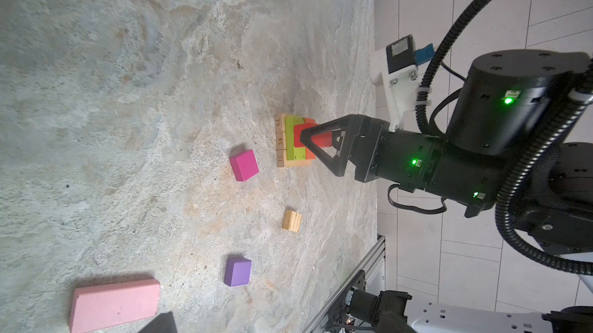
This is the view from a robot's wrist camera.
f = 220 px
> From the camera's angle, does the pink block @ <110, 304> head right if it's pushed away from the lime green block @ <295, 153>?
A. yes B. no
B.
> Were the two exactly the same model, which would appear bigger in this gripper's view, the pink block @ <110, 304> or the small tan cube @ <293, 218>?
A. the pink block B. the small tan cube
A.
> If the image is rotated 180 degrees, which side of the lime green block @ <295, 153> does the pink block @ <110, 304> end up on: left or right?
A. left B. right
B.
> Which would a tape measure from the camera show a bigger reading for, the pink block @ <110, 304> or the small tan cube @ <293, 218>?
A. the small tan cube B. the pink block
A.
